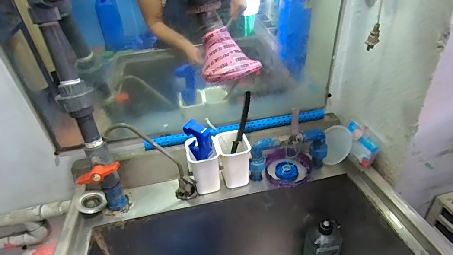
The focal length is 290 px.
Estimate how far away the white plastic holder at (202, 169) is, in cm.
68.9
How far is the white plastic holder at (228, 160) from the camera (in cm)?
70.2
